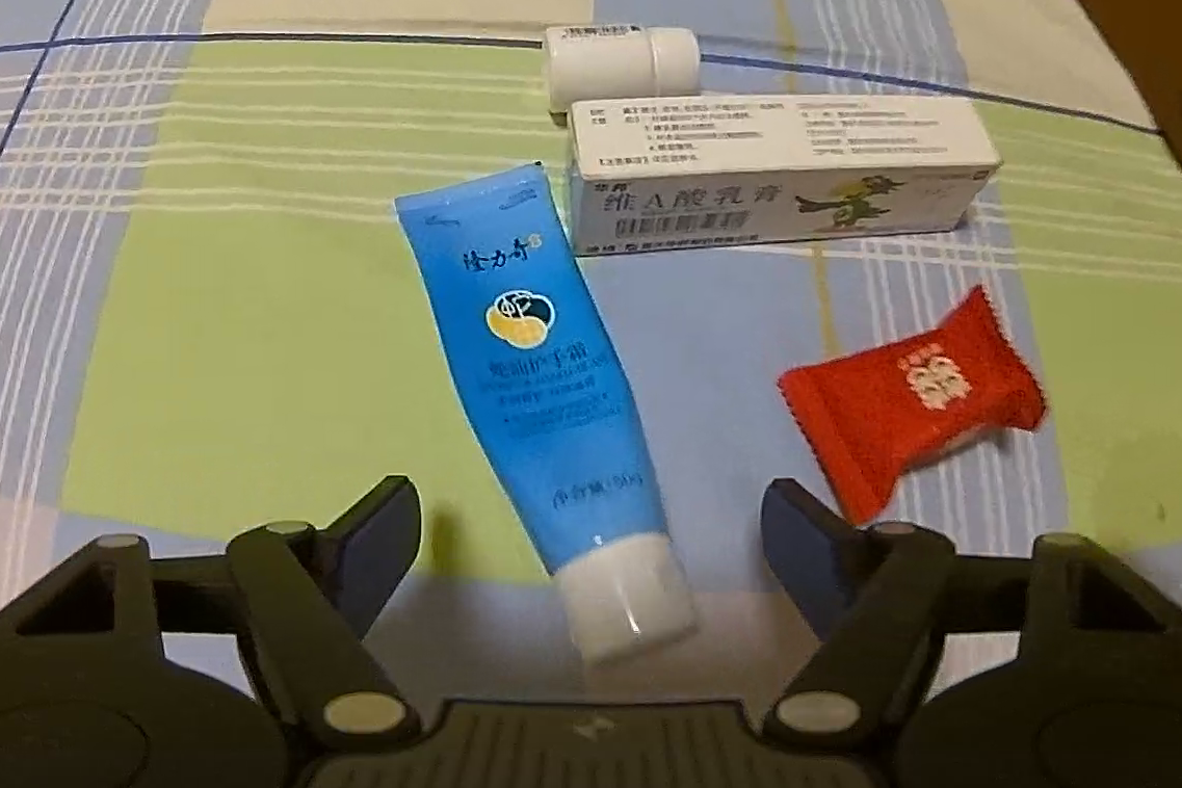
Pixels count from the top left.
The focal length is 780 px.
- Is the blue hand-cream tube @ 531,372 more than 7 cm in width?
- No
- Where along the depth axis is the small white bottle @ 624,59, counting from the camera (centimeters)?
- About 22.2 cm
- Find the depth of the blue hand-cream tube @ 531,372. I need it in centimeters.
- About 19.0 cm
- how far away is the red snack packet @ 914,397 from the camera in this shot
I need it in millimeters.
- About 184 mm
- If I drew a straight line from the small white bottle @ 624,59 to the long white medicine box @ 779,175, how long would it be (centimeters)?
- About 6.2 cm
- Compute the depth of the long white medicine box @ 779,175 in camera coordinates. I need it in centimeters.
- About 19.5 cm
